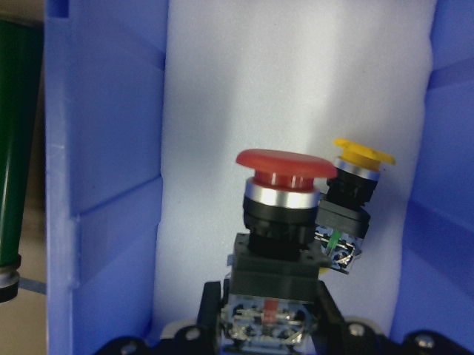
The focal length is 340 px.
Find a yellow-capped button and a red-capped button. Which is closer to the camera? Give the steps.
Yellow-capped button: pixel (358, 154), depth ≈ 20.5 cm
Red-capped button: pixel (280, 169), depth ≈ 12.8 cm
Comparison: 12.8 < 20.5
Closer: red-capped button
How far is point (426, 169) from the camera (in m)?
0.214
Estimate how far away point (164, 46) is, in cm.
22.4
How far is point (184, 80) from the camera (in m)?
0.230
